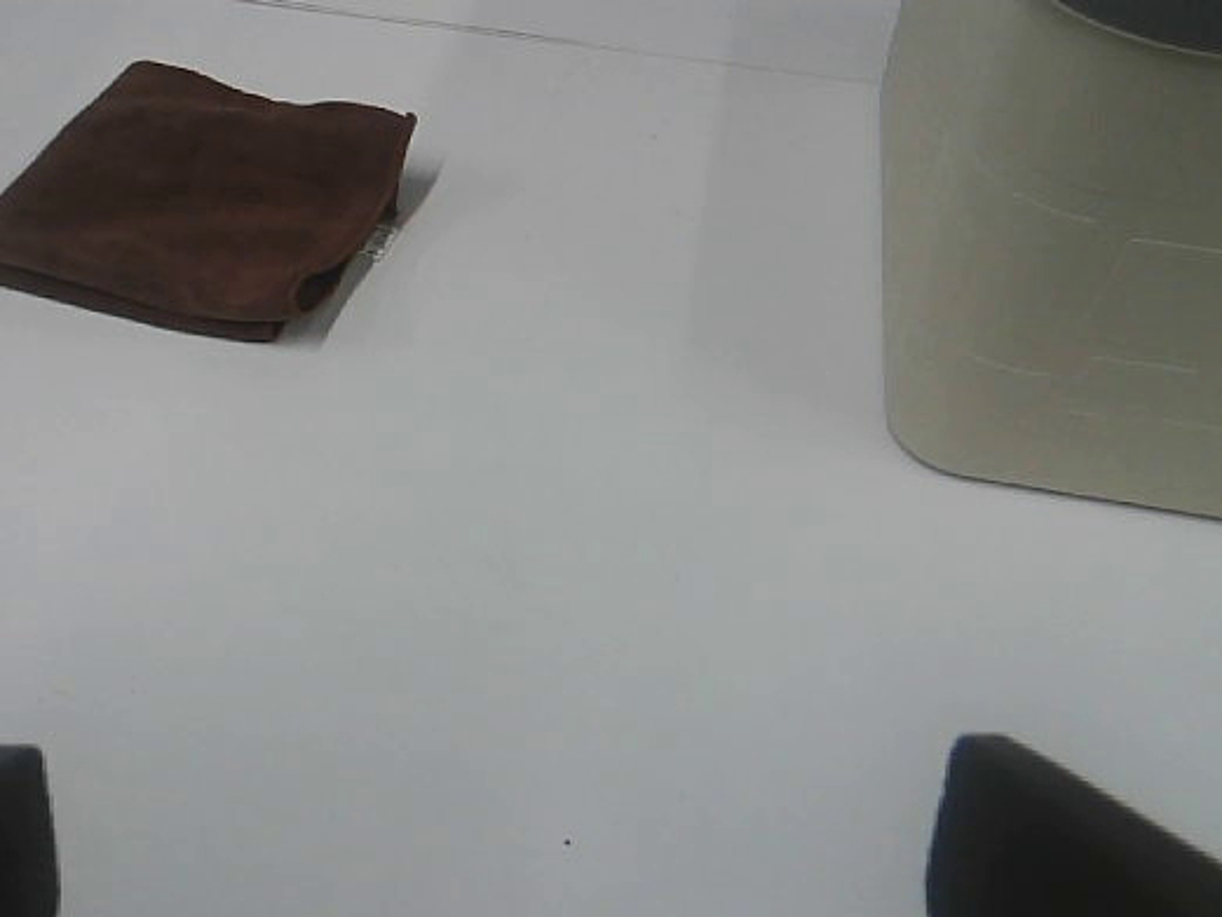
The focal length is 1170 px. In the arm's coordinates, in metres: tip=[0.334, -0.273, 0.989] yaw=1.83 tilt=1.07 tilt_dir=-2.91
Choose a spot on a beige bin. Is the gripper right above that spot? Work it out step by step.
Beige bin: pixel (1058, 141)
Spot straight below the gripper: below the image
Gap right in the image ≈ 0.183 m
Gap up in the image ≈ 0.263 m
Image right, in the arm's axes = (cos(yaw), sin(yaw)) = (cos(1.83), sin(1.83)) = (-0.256, 0.967)
Image up, in the arm's axes = (-sin(yaw), cos(yaw)) = (-0.967, -0.256)
Move = gap right × image right + gap up × image up = 0.183 × (-0.256, 0.967) + 0.263 × (-0.967, -0.256) = (-0.301, 0.110) m
Goal = tip + move = (0.334, -0.273) + (-0.301, 0.110) = (0.033, -0.163) m
Length of the move = √((-0.301)² + 0.110²) = 0.320 m
Lined up (within 0.02 m)? 0.320 ≥ 0.02, so no
